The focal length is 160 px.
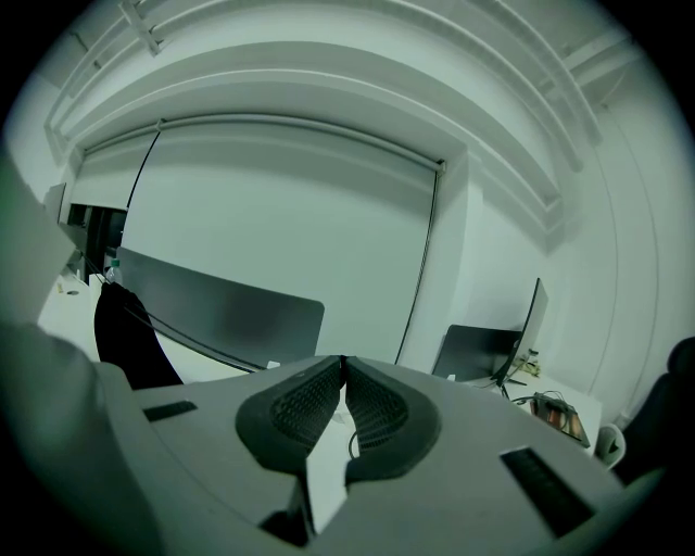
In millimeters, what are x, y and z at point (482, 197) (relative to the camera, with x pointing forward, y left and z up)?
(565, -594, 350)

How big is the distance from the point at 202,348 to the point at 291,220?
550 mm

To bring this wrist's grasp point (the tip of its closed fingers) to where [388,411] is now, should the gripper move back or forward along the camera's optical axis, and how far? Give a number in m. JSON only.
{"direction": "back", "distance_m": 0.043}

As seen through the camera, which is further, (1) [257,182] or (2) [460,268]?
(1) [257,182]

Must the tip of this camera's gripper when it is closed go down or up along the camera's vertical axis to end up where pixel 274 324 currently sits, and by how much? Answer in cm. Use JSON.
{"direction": "down", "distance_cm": 7.1}

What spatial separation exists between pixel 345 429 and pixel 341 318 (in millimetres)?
431

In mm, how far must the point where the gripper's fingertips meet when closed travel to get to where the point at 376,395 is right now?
40

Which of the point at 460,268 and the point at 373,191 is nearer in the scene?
the point at 460,268

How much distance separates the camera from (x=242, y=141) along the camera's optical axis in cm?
57.2

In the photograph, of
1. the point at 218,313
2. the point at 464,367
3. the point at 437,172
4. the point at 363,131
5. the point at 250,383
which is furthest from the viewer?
the point at 437,172

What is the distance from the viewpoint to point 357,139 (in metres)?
0.658

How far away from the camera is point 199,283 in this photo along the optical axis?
0.354 metres

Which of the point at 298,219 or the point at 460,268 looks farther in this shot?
the point at 298,219

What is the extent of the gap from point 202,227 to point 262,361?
0.628m

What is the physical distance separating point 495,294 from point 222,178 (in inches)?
54.97

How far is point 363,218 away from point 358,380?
675 millimetres

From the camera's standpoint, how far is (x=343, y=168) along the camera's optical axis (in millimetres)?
660

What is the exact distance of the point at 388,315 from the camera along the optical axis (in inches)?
28.62

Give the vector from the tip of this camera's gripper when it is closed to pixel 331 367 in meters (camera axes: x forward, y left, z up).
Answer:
(-0.011, 0.003, -0.005)

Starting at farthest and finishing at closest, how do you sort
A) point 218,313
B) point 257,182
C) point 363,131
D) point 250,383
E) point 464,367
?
point 363,131 > point 257,182 > point 464,367 > point 218,313 > point 250,383

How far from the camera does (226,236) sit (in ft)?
1.939

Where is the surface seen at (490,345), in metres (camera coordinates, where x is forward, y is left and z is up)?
(0.549, -0.614, -0.302)

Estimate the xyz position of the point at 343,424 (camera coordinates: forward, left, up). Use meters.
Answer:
(0.310, 0.011, -0.348)

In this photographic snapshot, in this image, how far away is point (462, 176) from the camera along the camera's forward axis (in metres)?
0.585

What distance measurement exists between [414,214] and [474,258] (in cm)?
33.7

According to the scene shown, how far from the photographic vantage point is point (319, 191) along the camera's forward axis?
25.54 inches

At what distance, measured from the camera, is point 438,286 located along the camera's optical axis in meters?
0.635
